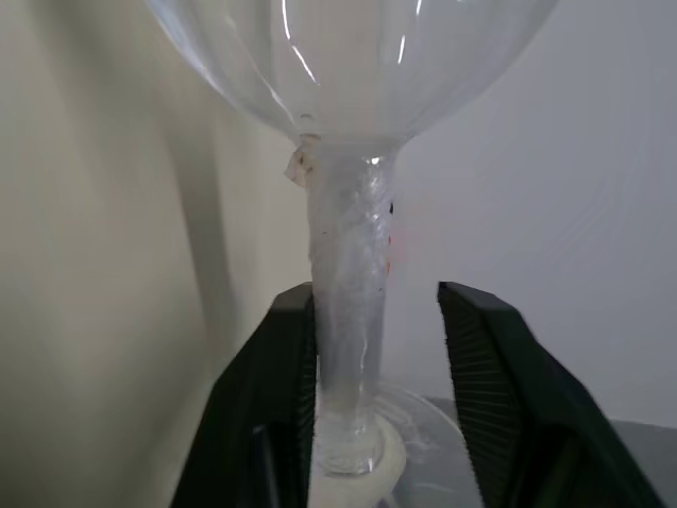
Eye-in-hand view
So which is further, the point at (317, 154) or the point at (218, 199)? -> point at (218, 199)
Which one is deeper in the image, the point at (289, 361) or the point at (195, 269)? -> point at (195, 269)
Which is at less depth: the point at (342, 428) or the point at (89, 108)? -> point at (89, 108)
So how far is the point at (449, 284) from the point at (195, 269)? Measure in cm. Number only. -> 6.6
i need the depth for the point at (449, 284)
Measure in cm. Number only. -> 9.5
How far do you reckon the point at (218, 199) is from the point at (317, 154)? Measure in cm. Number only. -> 5.7
